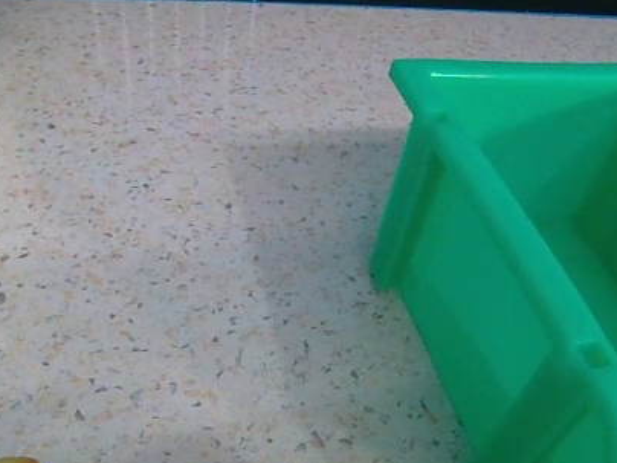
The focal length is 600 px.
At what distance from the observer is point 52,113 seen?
293 mm

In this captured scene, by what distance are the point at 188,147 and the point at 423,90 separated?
0.132 meters

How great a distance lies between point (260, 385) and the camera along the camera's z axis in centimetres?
19.6

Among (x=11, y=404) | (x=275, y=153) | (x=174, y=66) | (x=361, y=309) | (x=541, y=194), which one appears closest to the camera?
(x=11, y=404)

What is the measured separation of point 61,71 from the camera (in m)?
0.321

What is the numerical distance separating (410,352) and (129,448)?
10.1 cm

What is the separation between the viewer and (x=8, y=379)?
18.7 cm

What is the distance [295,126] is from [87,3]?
0.169 meters

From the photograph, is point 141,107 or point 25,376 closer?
point 25,376

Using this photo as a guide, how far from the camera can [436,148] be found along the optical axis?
0.574 ft

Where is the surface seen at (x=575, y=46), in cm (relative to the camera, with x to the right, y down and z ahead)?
(19.7, -13.6, 44.1)

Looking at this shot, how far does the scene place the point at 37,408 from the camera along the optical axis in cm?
18.1

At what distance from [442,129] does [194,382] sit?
112 mm

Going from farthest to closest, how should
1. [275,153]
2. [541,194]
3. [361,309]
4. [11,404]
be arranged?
[275,153] > [541,194] > [361,309] > [11,404]

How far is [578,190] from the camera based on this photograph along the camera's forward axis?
262mm

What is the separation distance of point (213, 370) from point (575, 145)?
17.2cm

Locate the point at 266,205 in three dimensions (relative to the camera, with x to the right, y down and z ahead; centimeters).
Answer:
(-1.8, -1.1, 26.4)

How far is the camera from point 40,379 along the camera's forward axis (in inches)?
7.40

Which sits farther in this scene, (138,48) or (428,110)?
(138,48)

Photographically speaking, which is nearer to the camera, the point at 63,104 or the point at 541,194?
the point at 541,194

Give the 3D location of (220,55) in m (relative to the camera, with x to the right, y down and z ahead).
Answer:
(-0.051, -0.101, 0.355)

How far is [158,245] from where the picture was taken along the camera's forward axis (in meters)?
0.238
